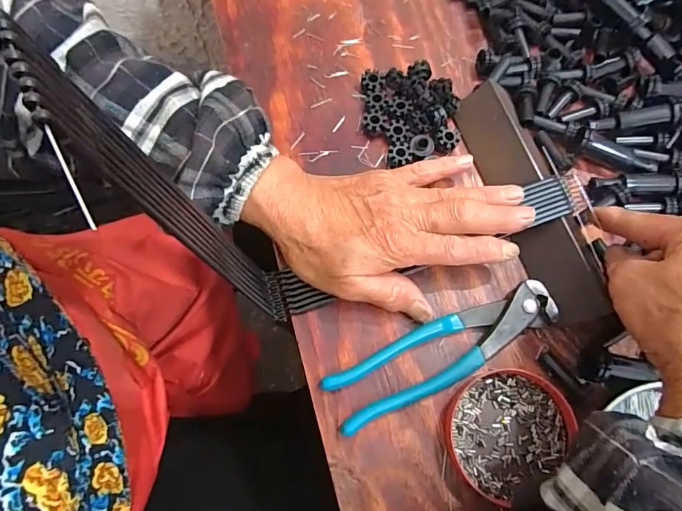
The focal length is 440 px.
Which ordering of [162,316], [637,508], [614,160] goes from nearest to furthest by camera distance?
[637,508], [614,160], [162,316]

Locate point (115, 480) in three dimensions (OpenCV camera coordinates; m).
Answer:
(-0.129, 0.129, 0.253)

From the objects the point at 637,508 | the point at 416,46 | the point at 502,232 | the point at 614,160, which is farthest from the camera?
the point at 416,46

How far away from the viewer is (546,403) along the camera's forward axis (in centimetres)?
28.4

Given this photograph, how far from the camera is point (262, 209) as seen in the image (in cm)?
27.9

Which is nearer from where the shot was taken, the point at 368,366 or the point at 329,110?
the point at 368,366

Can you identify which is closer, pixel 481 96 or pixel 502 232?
pixel 502 232

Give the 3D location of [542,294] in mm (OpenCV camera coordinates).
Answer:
(139, 27, 298)

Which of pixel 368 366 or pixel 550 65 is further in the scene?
pixel 550 65

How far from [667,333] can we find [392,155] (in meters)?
0.208

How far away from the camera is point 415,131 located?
341mm

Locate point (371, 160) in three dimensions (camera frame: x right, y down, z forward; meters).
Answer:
(0.024, -0.074, 0.345)

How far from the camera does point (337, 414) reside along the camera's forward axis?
0.284 m

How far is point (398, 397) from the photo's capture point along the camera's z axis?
27.7 cm

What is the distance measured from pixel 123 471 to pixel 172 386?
0.286 metres

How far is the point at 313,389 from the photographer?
28.8cm

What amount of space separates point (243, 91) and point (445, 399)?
0.773 ft

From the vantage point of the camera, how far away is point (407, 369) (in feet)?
0.960

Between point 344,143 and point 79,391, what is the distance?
0.814 ft

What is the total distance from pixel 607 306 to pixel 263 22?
0.353 meters

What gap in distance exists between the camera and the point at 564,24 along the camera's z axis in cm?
38.1

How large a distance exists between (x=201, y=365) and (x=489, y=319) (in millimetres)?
384

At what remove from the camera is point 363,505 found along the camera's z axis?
26.7 centimetres
